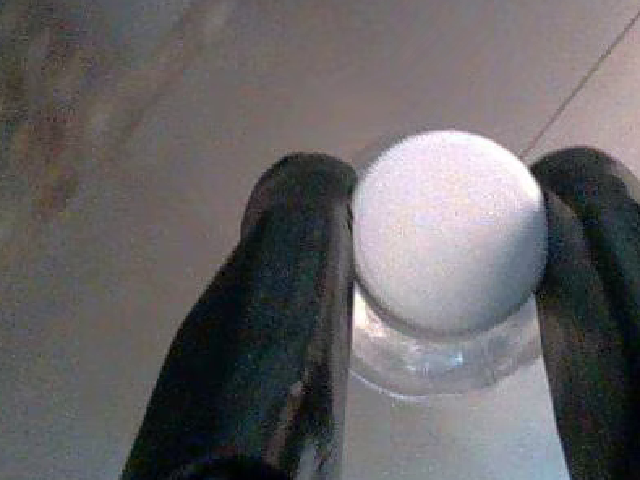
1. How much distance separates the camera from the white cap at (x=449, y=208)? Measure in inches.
3.4 inches.
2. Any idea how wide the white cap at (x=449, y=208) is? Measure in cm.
2.5 centimeters.
